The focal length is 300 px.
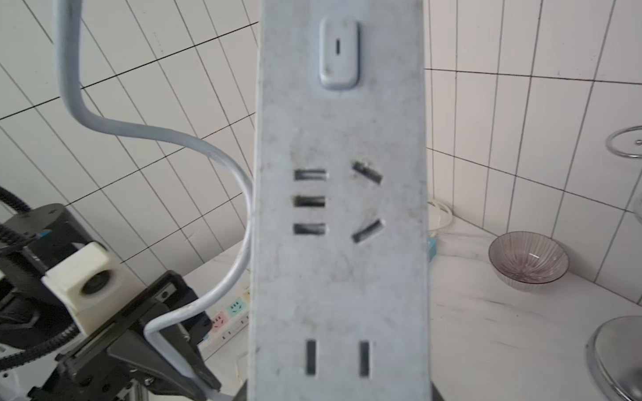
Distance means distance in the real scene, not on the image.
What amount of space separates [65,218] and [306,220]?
302 millimetres

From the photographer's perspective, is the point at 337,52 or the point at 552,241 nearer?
the point at 337,52

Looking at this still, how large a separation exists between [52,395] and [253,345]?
53.3cm

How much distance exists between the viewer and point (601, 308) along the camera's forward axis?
17.52 inches

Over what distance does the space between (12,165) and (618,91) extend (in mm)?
955

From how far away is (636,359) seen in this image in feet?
1.194

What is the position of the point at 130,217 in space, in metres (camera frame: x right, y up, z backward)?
(-0.437, -0.039, -0.710)

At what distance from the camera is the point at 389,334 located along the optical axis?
0.228ft

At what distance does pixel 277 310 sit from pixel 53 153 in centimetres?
73.5

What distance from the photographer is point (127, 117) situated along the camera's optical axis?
0.644 metres

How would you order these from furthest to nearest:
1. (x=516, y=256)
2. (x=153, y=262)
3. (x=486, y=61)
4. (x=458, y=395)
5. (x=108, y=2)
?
(x=153, y=262) > (x=108, y=2) > (x=516, y=256) > (x=486, y=61) > (x=458, y=395)

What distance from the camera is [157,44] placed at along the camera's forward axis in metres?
0.634

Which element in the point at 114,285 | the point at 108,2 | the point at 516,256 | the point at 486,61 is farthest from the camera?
the point at 108,2

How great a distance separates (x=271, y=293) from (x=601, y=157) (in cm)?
51.4

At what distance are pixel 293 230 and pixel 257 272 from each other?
13mm

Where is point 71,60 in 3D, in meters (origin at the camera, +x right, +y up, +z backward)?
(-0.092, 0.048, -0.118)

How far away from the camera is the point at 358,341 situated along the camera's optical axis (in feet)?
0.228

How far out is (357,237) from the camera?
0.074 m

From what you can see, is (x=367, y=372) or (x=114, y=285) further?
(x=114, y=285)

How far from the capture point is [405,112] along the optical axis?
7.8 cm

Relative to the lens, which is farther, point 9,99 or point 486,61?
point 9,99

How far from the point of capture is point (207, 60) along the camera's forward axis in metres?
0.689

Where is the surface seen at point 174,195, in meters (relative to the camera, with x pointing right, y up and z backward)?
(-0.354, 0.009, -0.748)
